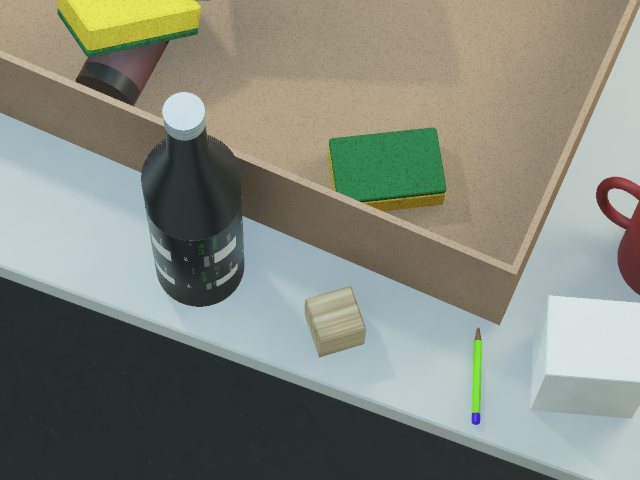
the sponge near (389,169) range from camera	5.3 feet
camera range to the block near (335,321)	5.1 feet
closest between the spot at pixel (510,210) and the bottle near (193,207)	the bottle near (193,207)
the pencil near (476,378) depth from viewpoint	5.1 feet
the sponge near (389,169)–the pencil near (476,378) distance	0.6 feet
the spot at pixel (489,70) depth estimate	5.5 feet
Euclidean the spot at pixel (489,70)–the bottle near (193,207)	1.3 feet
